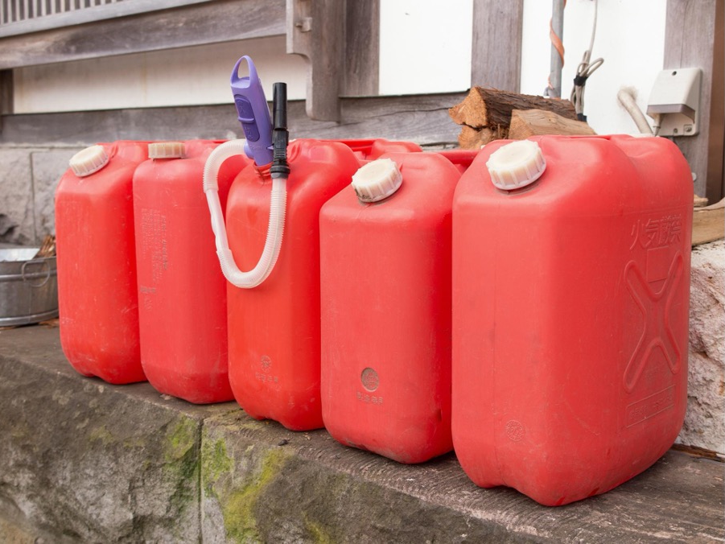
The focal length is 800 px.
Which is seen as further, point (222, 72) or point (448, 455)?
point (222, 72)

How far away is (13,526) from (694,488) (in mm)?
1710

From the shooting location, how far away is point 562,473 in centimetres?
114

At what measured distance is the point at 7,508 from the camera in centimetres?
214

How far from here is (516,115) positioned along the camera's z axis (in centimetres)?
177

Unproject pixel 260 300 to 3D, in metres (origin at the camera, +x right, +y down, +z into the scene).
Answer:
(-0.19, 0.05, 1.50)

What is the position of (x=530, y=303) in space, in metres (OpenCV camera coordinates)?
(0.23, 0.04, 1.12)

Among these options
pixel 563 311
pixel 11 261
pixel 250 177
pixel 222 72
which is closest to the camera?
pixel 563 311

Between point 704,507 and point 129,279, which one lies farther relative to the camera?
point 129,279

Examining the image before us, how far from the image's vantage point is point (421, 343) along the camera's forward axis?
4.27 ft

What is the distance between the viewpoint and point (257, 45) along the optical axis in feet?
10.5

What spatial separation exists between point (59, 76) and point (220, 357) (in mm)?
3140

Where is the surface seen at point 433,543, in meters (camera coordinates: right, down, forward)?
(0.11, 0.42, 1.23)

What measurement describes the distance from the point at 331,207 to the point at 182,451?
653mm

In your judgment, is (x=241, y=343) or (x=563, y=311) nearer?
(x=563, y=311)

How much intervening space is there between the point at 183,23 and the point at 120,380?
6.13 ft

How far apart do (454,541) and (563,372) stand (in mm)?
313

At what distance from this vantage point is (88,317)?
1893mm

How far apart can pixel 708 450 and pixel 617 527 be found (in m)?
0.43

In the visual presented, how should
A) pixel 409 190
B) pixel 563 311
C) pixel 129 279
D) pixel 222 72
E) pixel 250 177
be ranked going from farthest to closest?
1. pixel 222 72
2. pixel 129 279
3. pixel 250 177
4. pixel 409 190
5. pixel 563 311

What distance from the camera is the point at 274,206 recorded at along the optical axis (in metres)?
1.41

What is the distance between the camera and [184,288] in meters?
1.69

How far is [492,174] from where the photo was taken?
1.14m
